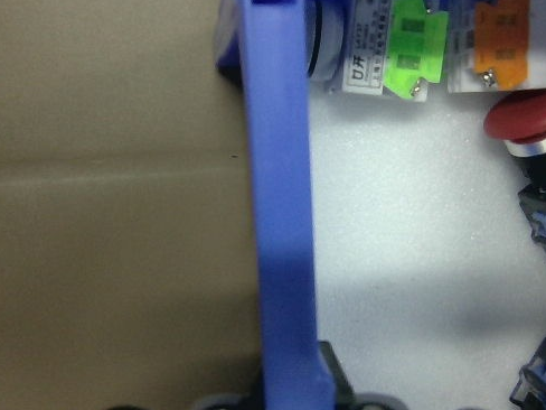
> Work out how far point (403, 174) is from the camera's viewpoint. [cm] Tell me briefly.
It's roughly 22.4 cm from the lens.
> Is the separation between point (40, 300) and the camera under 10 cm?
no
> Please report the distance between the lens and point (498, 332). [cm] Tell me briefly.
Roughly 24.5 cm.
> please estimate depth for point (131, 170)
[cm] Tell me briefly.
21.7 cm, roughly.
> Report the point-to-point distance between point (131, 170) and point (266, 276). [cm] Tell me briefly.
About 13.5 cm.
